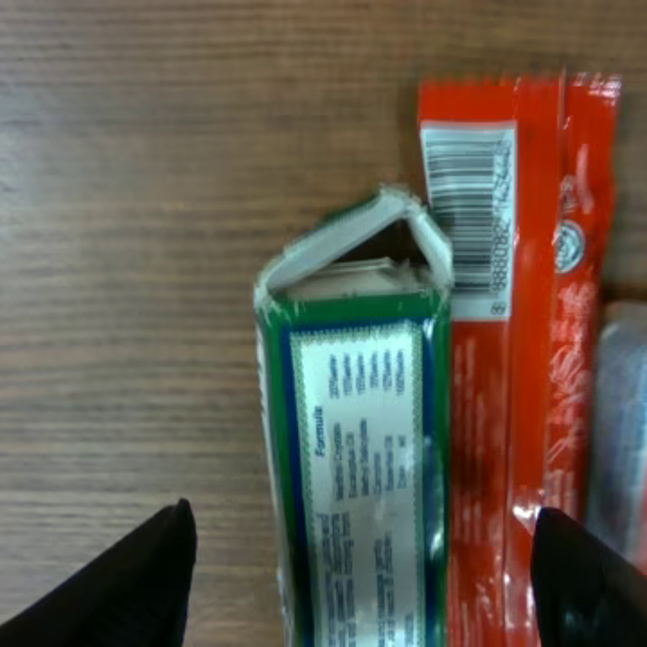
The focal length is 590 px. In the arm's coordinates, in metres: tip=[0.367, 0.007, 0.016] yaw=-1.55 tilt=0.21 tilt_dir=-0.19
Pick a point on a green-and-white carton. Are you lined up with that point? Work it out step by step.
Green-and-white carton: pixel (354, 313)
Where the gripper would land: (361, 535)
Error right in the picture: about -0.001 m
Error up in the picture: about 0.038 m
Picture right, in the arm's axes = (cos(yaw), sin(yaw)) = (cos(-1.55), sin(-1.55)) = (0.021, -1.000)
Picture up, in the arm's axes = (-sin(yaw), cos(yaw)) = (1.000, 0.021)
Move = error right * picture right + error up * picture up = -0.001 * (0.021, -1.000) + 0.038 * (1.000, 0.021) = (0.038, 0.002) m
Goal = tip + move = (0.367, 0.007) + (0.038, 0.002) = (0.405, 0.009) m
Length of the move = sqrt(0.038^2 + 0.002^2) = 0.038 m
Lined up (within 0.02 m)? 0.038 >= 0.02, so no
